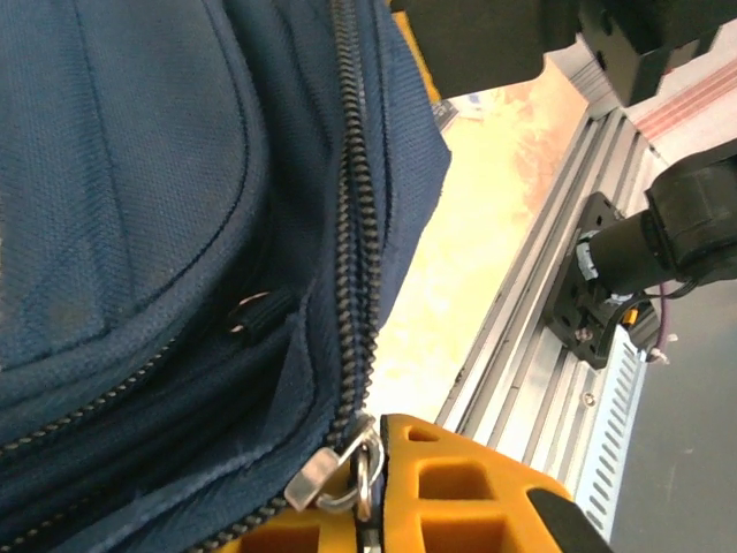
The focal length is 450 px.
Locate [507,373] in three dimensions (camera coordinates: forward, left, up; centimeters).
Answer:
(32.2, -10.3, -7.2)

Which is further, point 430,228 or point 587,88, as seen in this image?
point 587,88

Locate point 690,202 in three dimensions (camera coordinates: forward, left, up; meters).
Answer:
(0.313, -0.230, 0.050)

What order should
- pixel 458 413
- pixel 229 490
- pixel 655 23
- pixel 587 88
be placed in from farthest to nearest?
pixel 587 88
pixel 458 413
pixel 655 23
pixel 229 490

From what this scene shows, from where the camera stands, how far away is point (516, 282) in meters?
0.366

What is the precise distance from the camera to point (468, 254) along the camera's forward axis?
1.141 feet

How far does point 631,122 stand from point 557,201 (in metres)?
0.279

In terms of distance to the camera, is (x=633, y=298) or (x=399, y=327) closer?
(x=399, y=327)

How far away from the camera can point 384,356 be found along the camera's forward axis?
27.5 centimetres

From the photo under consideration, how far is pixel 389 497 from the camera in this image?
0.206 feet

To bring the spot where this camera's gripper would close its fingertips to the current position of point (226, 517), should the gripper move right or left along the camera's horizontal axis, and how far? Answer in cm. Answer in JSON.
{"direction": "left", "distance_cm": 1.9}

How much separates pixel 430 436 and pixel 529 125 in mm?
458

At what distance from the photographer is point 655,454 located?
0.374 metres

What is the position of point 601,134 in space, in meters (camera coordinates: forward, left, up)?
(0.555, -0.296, 0.174)

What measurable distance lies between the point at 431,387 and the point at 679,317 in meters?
0.360

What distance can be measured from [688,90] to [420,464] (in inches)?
26.90

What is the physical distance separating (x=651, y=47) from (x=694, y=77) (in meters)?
0.581

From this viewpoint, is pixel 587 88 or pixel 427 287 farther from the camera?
pixel 587 88

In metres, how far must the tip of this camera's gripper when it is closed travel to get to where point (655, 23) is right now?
0.121

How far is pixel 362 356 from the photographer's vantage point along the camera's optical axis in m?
0.067

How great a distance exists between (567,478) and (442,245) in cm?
18.6

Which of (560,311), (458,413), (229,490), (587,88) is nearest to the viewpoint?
(229,490)

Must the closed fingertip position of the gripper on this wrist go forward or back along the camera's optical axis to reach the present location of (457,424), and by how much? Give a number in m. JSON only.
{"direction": "forward", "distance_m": 0.191}

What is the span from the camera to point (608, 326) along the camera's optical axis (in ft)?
1.285

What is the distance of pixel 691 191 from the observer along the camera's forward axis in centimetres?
31.3

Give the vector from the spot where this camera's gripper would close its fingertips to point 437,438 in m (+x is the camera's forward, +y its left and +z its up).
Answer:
(-0.014, -0.012, 0.005)

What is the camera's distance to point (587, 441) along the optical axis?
33.5 centimetres
